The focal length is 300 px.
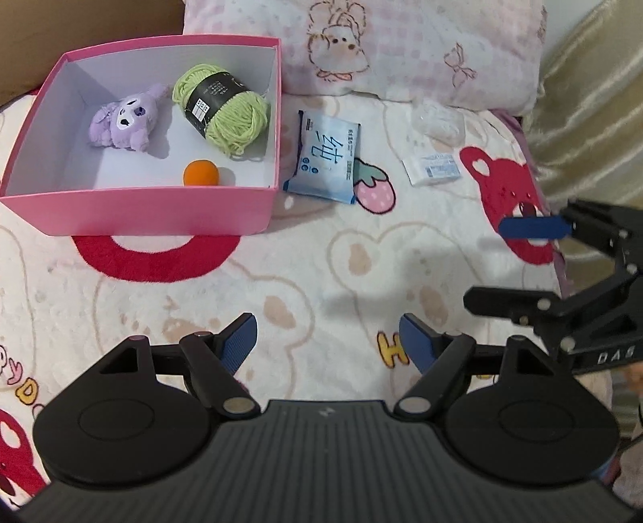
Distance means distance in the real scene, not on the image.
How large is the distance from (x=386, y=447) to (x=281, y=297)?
26.4 cm

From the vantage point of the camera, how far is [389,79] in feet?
1.307

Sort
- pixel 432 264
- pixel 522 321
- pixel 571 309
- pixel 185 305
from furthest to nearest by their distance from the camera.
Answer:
pixel 432 264 → pixel 185 305 → pixel 522 321 → pixel 571 309

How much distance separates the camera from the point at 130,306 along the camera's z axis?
10.09 inches

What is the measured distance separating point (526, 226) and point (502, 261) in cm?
24.3

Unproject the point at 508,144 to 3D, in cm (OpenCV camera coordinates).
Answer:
(35.9, -20.3, 48.2)

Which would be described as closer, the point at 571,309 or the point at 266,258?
the point at 571,309

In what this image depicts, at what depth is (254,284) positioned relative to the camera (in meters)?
0.301

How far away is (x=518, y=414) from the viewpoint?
0.163 feet

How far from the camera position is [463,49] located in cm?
36.7

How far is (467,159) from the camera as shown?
0.440 metres

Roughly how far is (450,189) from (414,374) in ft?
0.867

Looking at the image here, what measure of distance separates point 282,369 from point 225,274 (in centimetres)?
11.2

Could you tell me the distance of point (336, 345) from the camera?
0.993 feet

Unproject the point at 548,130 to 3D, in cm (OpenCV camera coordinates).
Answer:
(69.2, -36.4, 68.3)

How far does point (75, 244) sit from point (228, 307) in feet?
0.665

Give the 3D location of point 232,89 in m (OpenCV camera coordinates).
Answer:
(-0.101, -0.174, 0.285)

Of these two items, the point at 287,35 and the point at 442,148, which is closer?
the point at 287,35

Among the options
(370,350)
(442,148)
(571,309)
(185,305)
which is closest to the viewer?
(571,309)

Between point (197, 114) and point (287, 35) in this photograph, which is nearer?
point (197, 114)

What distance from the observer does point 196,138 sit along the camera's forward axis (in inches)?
13.08

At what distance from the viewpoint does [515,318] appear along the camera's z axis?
0.421 ft

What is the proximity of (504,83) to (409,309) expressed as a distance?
444 mm
